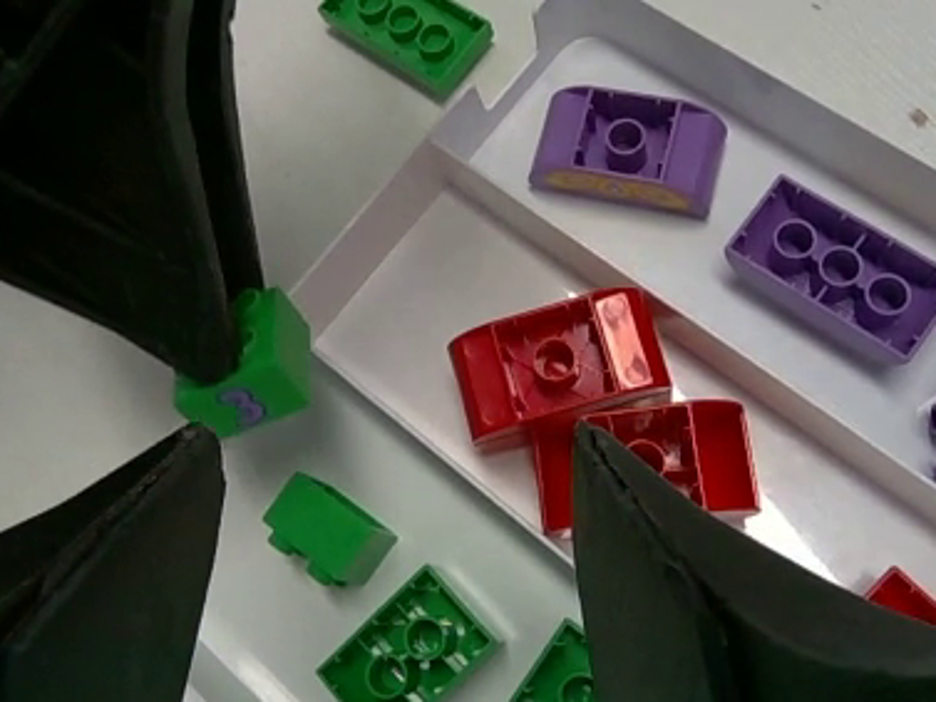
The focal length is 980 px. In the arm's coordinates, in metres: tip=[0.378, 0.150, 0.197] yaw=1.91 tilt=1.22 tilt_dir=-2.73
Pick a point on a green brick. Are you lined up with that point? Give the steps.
Green brick: pixel (410, 28)
Where the gripper would land if lowered straight down: (522, 565)
Error right in the picture ≈ -0.037 m
Error up in the picture ≈ 0.200 m
Picture right, in the arm's axes = (cos(yaw), sin(yaw)) = (cos(1.91), sin(1.91)) = (-0.333, 0.943)
Picture up, in the arm's axes = (-sin(yaw), cos(yaw)) = (-0.943, -0.333)
Move = error right · picture right + error up · picture up = -0.037 · (-0.333, 0.943) + 0.200 · (-0.943, -0.333) = (-0.176, -0.101) m
Goal = tip + move = (0.378, 0.150) + (-0.176, -0.101) = (0.202, 0.049) m
Distance to move = √((-0.176)² + (-0.101)²) = 0.203 m
Lined up (within 0.02 m)? 0.203 ≥ 0.02, so no
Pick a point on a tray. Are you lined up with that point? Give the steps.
Tray: pixel (425, 266)
Where the gripper would land if lowered straight down: (522, 565)
Error right in the picture ≈ -0.033 m
Error up in the picture ≈ 0.106 m
Picture right, in the arm's axes = (cos(yaw), sin(yaw)) = (cos(1.91), sin(1.91)) = (-0.333, 0.943)
Picture up, in the arm's axes = (-sin(yaw), cos(yaw)) = (-0.943, -0.333)
Move = error right · picture right + error up · picture up = -0.033 · (-0.333, 0.943) + 0.106 · (-0.943, -0.333) = (-0.089, -0.066) m
Goal = tip + move = (0.378, 0.150) + (-0.089, -0.066) = (0.289, 0.084) m
Distance to move = √((-0.089)² + (-0.066)²) = 0.111 m
Lined up (within 0.02 m)? 0.111 ≥ 0.02, so no
